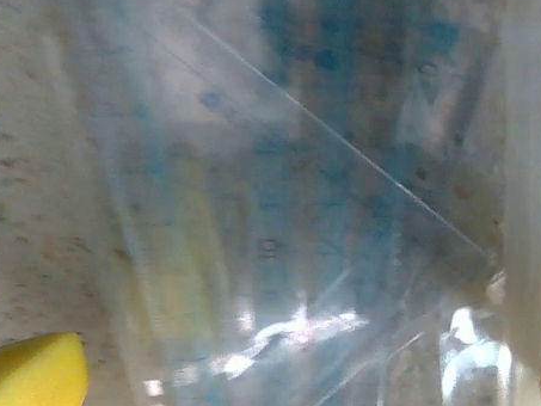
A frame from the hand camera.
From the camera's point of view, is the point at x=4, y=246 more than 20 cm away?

nope

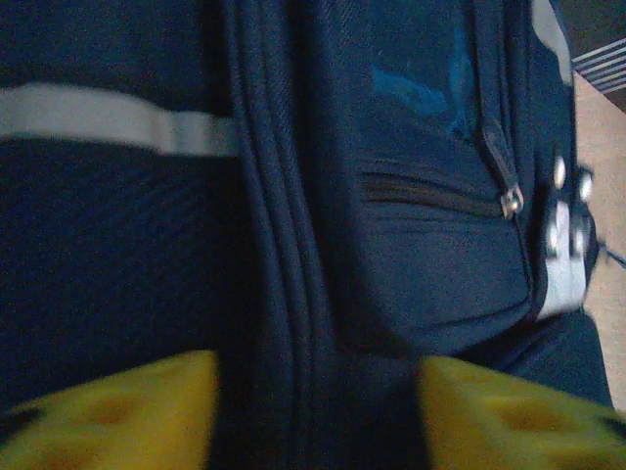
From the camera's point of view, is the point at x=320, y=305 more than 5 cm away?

yep

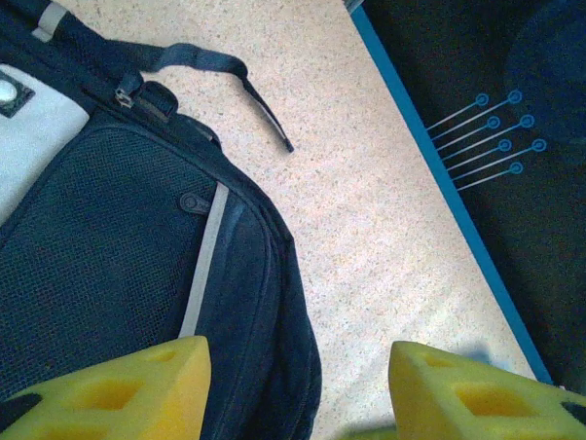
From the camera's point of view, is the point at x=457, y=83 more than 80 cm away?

nope

